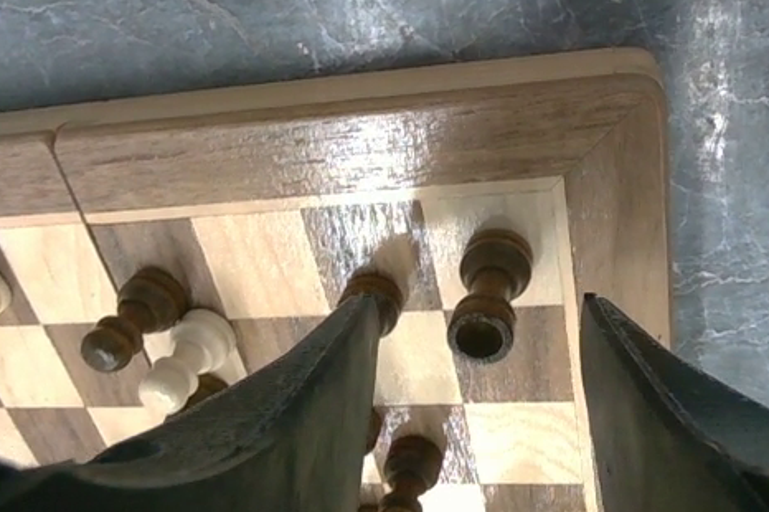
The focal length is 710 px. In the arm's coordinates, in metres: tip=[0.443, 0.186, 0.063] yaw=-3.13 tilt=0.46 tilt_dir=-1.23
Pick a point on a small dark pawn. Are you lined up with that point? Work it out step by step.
Small dark pawn: at (152, 301)
Going straight down, the gripper lands at: (477, 313)
Error right in the image ≈ -0.085 m
Error up in the image ≈ -0.012 m
Image right, in the arm's axes = (cos(yaw), sin(yaw)) = (cos(-3.13), sin(-3.13)) = (-1.000, -0.012)
Image up, in the arm's axes = (-sin(yaw), cos(yaw)) = (0.012, -1.000)
Move = error right × image right + error up × image up = -0.085 × (-1.000, -0.012) + (-0.012) × (0.012, -1.000) = (0.085, 0.013) m
Goal = tip + move = (0.443, 0.186) + (0.085, 0.013) = (0.528, 0.199) m
Length of the move = √(0.085² + 0.013²) = 0.086 m
Lined up (within 0.02 m)? 0.086 ≥ 0.02, so no
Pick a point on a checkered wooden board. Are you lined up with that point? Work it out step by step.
Checkered wooden board: at (10, 397)
Going straight down, the gripper lands at: (477, 313)
Error right in the image ≈ -0.151 m
Error up in the image ≈ -0.059 m
Image right, in the arm's axes = (cos(yaw), sin(yaw)) = (cos(-3.13), sin(-3.13)) = (-1.000, -0.012)
Image up, in the arm's axes = (-sin(yaw), cos(yaw)) = (0.012, -1.000)
Move = error right × image right + error up × image up = -0.151 × (-1.000, -0.012) + (-0.059) × (0.012, -1.000) = (0.150, 0.061) m
Goal = tip + move = (0.443, 0.186) + (0.150, 0.061) = (0.593, 0.247) m
Length of the move = √(0.150² + 0.061²) = 0.162 m
Lined up (within 0.02 m)? 0.162 ≥ 0.02, so no
